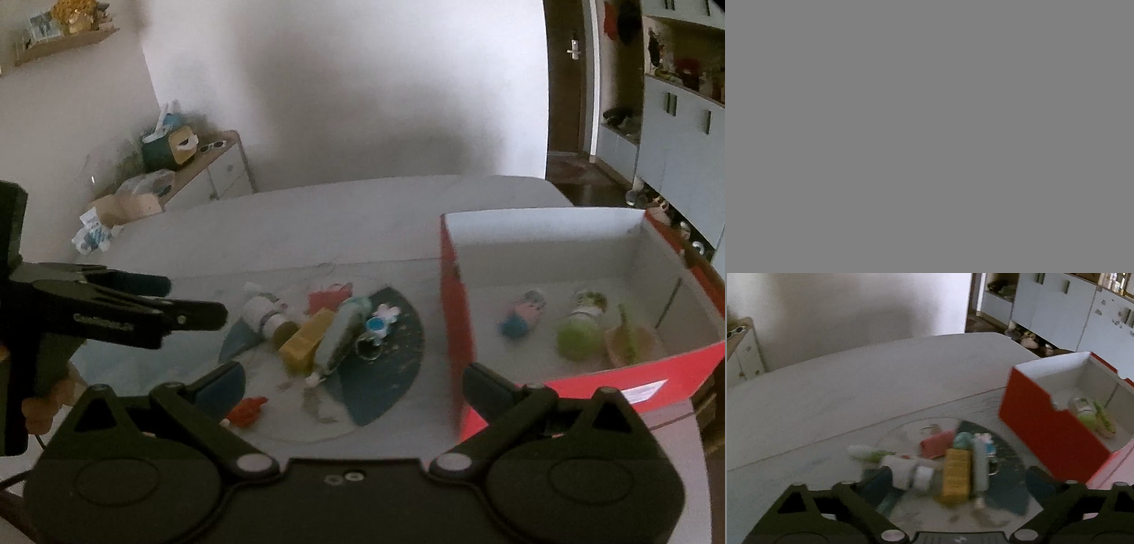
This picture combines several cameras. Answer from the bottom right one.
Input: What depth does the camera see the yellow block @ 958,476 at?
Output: Around 26.4 centimeters.
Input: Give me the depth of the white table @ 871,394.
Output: Around 40.0 centimeters.
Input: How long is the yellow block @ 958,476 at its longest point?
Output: Around 7.4 centimeters.
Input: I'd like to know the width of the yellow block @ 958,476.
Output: Around 3.5 centimeters.
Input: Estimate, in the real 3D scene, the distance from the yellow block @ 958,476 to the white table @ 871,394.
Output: Around 24.0 centimeters.
